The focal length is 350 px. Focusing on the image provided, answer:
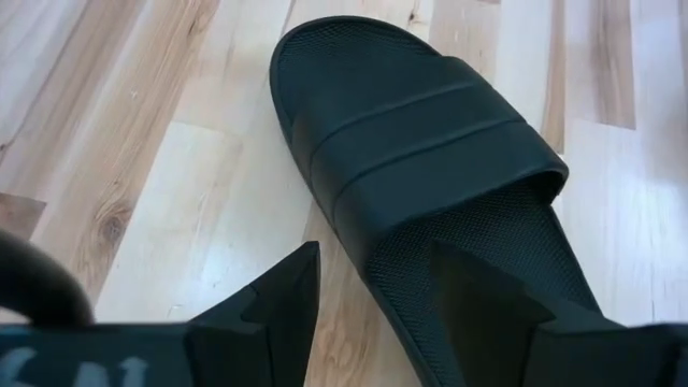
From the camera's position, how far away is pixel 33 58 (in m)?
0.205

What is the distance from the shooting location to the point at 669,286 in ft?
0.605

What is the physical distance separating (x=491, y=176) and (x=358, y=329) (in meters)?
0.096

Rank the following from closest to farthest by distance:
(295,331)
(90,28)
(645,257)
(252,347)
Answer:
(252,347) < (295,331) < (645,257) < (90,28)

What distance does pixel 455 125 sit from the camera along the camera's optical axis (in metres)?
0.140

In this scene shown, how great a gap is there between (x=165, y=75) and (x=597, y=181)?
262 millimetres

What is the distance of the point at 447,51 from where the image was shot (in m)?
0.222

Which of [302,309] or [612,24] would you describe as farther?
[612,24]

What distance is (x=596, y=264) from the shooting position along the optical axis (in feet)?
0.609

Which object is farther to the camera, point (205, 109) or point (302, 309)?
point (205, 109)

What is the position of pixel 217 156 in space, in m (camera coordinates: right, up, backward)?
(-0.071, 0.022, -0.193)

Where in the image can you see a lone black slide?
(430, 183)

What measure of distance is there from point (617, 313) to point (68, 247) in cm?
28.4

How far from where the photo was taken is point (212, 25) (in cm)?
21.9

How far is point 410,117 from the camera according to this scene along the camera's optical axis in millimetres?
143

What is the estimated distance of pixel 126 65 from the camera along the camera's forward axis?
0.207 m

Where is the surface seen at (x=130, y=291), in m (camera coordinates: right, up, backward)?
(-0.106, -0.047, -0.170)

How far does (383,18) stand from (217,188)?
15.2cm
